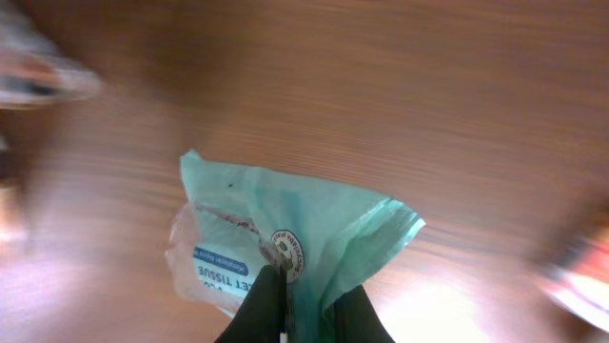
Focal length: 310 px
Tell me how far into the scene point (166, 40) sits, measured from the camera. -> 219 millimeters
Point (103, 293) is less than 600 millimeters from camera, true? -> yep
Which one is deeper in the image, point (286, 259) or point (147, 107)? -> point (147, 107)
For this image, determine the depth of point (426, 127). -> 229 millimeters
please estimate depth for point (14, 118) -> 228 millimeters
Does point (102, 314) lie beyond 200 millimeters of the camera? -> yep
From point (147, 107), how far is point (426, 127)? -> 208 millimeters
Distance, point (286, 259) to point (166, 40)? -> 200 millimeters
